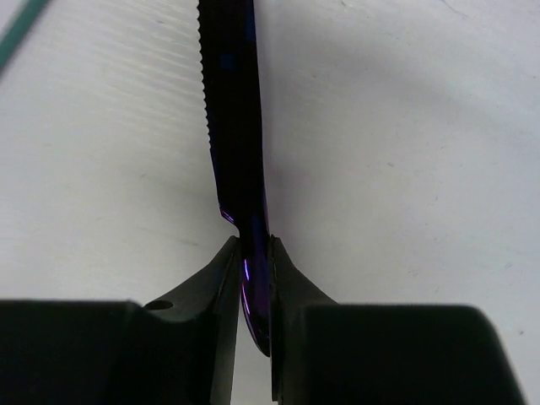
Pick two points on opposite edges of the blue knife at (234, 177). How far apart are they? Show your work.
Physical span ~ 1.9 cm
Edges: (215, 179), (262, 176)
Apparent span = sqrt((262 - 215)**2 + (179 - 176)**2) = 47 px
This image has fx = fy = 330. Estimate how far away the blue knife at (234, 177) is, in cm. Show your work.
Depth = focal length * physical span / apparent span = 330 * 1.9 / 47 = 13.3 cm
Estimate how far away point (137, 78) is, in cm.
12.5
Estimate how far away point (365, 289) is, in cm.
18.2
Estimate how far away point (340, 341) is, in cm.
3.2
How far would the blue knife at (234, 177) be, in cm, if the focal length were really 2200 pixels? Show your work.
Depth = focal length * physical span / apparent span = 2200 * 1.9 / 47 = 88.9 cm
